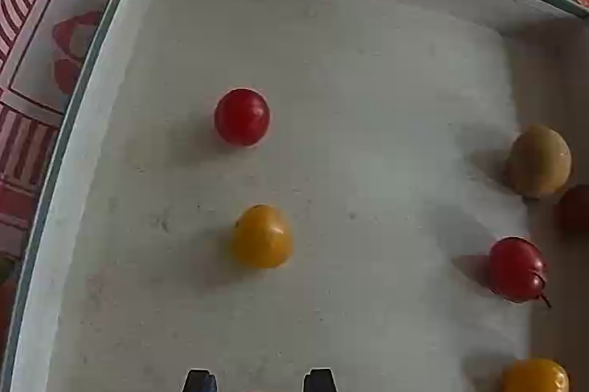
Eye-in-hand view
**Question:** Would a ruler show the tomato located at (239,112) as wider than 1.4 in? Yes or no?
**Answer:** no

**Question:** How far away does the yellowish fruit located at (534,384) sit from the point where this was shot? Reply in plain English.
**Answer:** 5.7 in.

**Question:** Do you think the white tray or the tomato located at (239,112) is closer to the camera? Reply in plain English.
**Answer:** It looks like the tomato is nearer.

